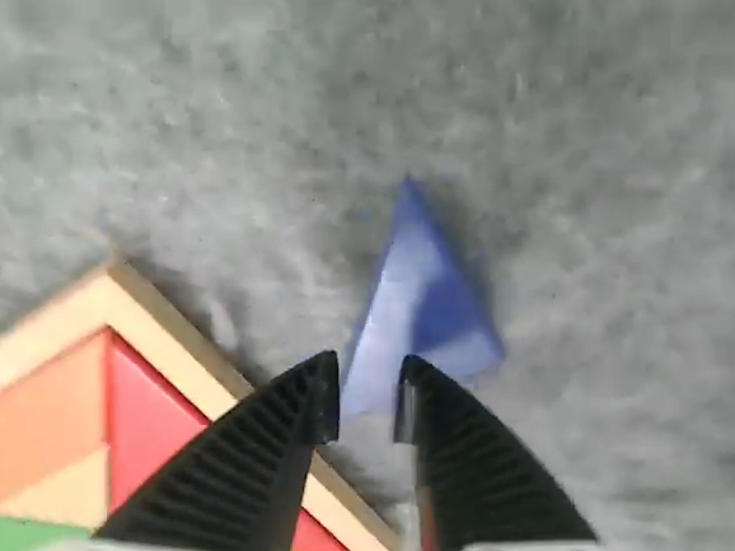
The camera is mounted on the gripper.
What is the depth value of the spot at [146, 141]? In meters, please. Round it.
The camera is 0.12 meters from the spot at [146, 141].
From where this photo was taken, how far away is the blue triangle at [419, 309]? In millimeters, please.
About 134 millimeters from the camera.
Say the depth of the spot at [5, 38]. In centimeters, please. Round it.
12 centimeters from the camera.
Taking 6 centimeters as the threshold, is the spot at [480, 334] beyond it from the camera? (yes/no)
Yes
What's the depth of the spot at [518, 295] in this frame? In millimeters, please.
Somewhere near 133 millimeters.
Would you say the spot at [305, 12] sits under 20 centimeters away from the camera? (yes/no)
Yes
